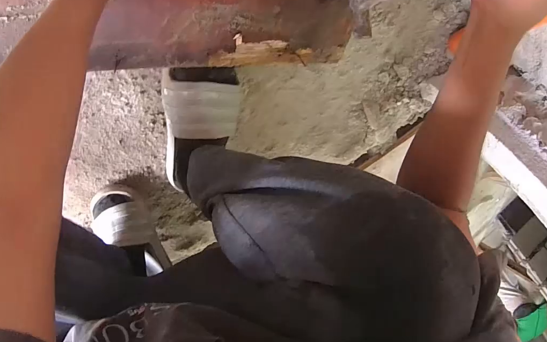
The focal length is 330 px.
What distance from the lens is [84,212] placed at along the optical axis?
0.594 meters

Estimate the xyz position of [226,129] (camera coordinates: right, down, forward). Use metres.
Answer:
(-0.074, -0.066, 0.519)

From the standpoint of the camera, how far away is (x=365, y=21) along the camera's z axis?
1.303ft

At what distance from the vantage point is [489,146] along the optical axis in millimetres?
536

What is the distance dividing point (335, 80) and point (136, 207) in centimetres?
44.4

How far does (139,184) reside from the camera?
1.908 ft

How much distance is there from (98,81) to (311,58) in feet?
1.097

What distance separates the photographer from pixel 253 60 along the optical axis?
466 mm

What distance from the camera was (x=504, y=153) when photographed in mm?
503

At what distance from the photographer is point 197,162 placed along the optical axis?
449 millimetres

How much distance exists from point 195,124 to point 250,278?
0.297 meters

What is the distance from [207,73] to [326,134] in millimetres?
305

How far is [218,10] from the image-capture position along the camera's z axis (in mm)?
374

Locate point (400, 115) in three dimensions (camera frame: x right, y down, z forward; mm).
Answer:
(285, -114, 691)

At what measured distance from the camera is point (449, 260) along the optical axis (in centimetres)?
17.4

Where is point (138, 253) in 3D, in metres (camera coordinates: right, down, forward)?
(-0.254, 0.166, 0.585)

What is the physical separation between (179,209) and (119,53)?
380mm

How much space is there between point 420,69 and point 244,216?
557mm
